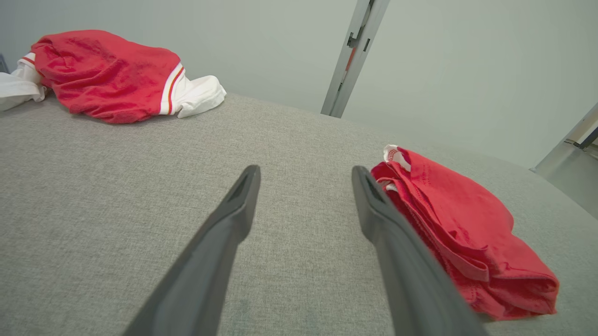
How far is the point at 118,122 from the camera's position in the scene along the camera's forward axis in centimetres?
26.0

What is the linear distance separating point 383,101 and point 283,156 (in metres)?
0.583

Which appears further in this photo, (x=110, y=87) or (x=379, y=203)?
(x=110, y=87)

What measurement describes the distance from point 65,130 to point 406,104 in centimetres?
82.6

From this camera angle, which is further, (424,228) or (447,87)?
(447,87)

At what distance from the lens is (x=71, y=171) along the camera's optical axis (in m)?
0.200

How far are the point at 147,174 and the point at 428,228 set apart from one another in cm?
25.8

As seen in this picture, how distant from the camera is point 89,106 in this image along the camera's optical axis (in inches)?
9.83

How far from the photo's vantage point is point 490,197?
8.91 inches

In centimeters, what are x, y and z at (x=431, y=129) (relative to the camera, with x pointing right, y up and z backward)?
(48.6, 11.6, -82.8)

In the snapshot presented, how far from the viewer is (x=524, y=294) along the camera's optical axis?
0.171 meters

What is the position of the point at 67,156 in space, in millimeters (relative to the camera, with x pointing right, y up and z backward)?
(-225, 5, -211)

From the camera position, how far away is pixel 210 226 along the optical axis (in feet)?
0.238

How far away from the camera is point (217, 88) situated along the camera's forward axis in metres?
0.360

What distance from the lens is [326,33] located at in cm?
62.7

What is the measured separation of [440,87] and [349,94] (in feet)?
0.982

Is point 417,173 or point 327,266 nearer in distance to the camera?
point 327,266

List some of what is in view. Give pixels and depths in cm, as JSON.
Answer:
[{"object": "crumpled garment", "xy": [107, 75], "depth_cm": 27.4}, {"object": "folded garment", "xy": [457, 228], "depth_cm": 18.6}]
